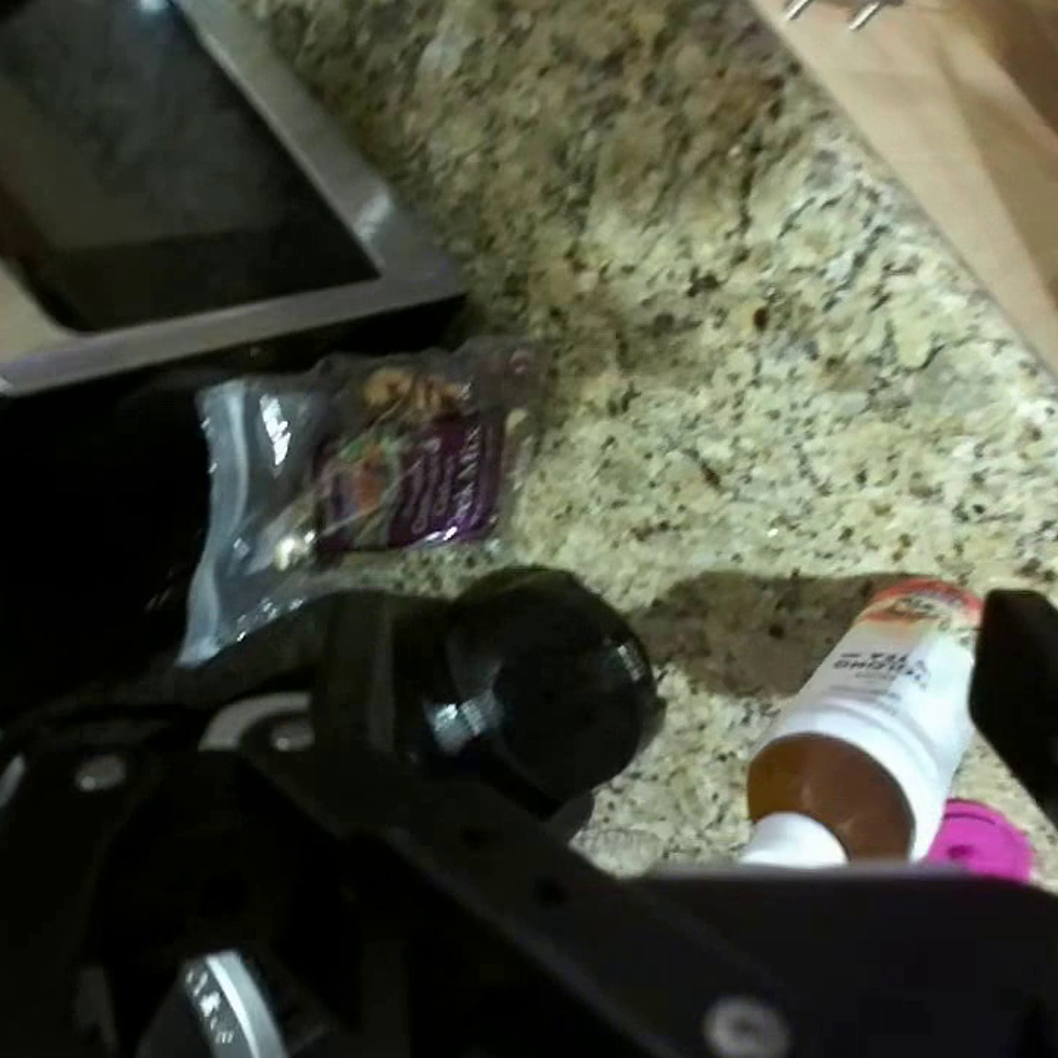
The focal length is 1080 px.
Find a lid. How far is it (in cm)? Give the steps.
Location: (792, 842)
Edges: (749, 839), (839, 839)
Size in pixels = 839 - 749 = 90 px
Physical size: about 2.8 cm
Depth = focal length * physical size / size in pixels = 1080 * 2.8 / 90 = 33.6 cm
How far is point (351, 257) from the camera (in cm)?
53.8
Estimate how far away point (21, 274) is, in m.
0.412
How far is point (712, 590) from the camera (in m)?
0.571
